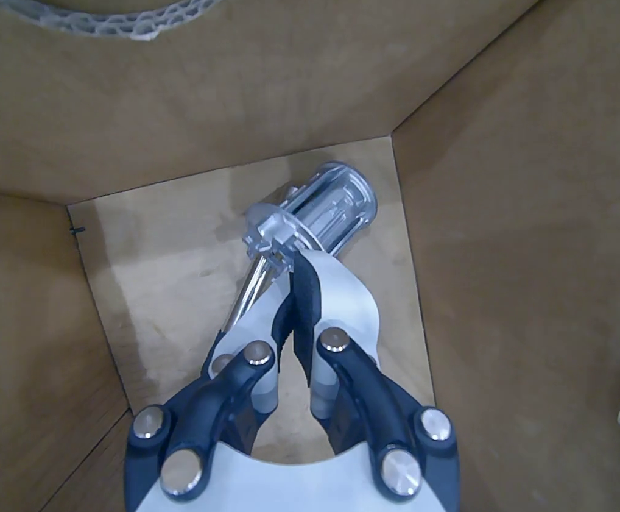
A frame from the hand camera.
Say which is nearer to the lens: the box walls at (532,210) or the box floor at (167,277). Reply in plain English.
Of the box walls at (532,210) and the box floor at (167,277), nearest the camera position is the box walls.
What's the camera's distance to pixel (66,471)? Reply in plain English.
From the lens, pixel (66,471) is about 13.7 centimeters away.
Which one is closer up, pixel (71,333) or pixel (155,350)? Reply in plain English.
Out of pixel (71,333) and pixel (155,350), closest to the camera is pixel (71,333).
Tell me the distance between the camera and pixel (524,202). Reply in plain English.
Pixel (524,202) lies at roughly 11.0 centimeters from the camera.
what depth is pixel (609,170) at
Reply in plain English.
The distance between the lens and pixel (609,170) is 7.9 centimeters.
